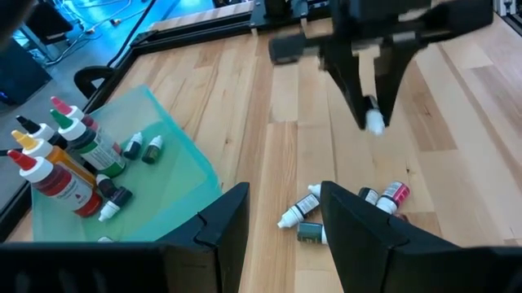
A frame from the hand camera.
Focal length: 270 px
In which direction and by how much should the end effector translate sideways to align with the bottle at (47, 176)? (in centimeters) That's 25.4 centimetres to the left.
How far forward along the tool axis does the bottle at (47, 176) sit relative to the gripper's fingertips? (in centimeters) The bottle at (47, 176): 17.0 centimetres.
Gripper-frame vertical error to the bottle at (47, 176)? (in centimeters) Go 7.4 centimetres down.
